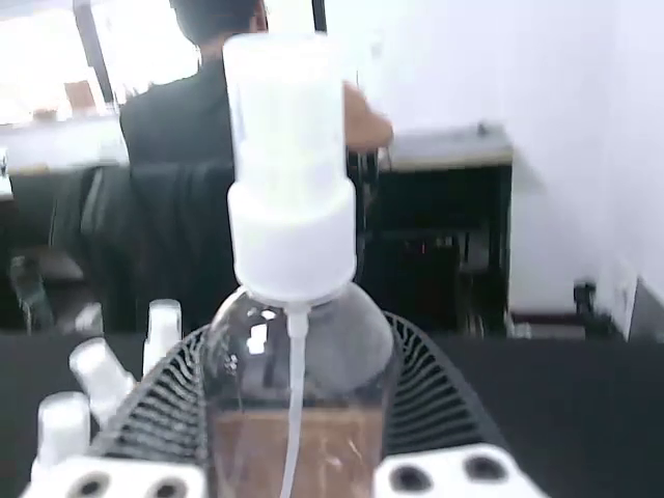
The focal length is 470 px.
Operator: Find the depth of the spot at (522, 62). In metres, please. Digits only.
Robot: 1.486
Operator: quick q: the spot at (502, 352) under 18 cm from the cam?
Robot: No.
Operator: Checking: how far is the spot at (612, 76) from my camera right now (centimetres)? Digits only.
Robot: 120.8
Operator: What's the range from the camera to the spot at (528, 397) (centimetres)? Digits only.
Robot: 36.6
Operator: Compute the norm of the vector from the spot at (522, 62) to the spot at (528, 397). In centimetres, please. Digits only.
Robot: 139.4
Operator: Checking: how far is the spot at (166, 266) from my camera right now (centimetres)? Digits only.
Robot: 75.7
